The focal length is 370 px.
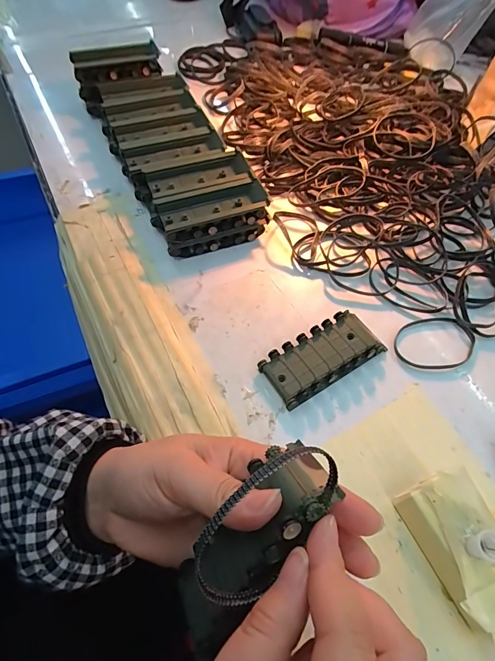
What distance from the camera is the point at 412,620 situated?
0.19 m

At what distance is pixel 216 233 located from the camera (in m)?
0.34

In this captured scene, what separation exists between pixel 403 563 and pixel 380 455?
6.5cm

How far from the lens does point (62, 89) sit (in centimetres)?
54.3

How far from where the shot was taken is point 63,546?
0.21 metres

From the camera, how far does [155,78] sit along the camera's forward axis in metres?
0.47

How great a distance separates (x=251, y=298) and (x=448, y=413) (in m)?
0.18

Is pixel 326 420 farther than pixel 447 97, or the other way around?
pixel 447 97

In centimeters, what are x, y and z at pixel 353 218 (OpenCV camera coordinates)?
(10.3, -10.6, 35.8)

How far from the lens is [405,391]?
10.64 inches

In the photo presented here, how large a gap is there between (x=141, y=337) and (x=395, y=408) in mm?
200

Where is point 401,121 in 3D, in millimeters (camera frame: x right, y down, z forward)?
(162, -216, 394)

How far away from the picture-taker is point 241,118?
469 millimetres

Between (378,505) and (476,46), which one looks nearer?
(378,505)

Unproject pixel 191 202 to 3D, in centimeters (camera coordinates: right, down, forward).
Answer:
(-5.0, -11.4, 35.1)

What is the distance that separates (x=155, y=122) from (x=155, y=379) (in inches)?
11.98

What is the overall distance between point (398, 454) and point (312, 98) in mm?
403

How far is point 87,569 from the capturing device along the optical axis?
0.21 metres

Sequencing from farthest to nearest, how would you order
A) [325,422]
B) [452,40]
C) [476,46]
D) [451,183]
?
[476,46] > [452,40] > [451,183] > [325,422]

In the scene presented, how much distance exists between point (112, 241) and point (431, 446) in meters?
0.32

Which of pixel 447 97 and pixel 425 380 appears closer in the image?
pixel 425 380

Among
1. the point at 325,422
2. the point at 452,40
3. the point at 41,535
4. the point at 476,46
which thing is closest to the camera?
the point at 41,535

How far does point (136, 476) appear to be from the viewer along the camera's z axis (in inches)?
7.14
